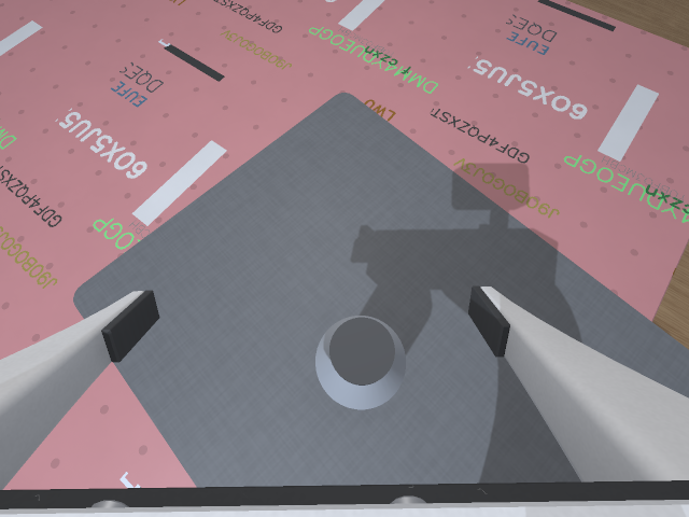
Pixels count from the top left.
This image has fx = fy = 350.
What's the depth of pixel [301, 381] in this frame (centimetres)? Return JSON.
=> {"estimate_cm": 31.5}
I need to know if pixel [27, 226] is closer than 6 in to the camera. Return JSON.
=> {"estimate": false}
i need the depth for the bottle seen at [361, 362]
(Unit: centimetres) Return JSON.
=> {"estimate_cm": 15.6}
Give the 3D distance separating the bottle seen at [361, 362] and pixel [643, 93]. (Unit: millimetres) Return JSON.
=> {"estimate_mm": 519}
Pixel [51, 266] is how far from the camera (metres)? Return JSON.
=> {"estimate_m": 0.366}
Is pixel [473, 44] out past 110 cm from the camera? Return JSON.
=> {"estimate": false}
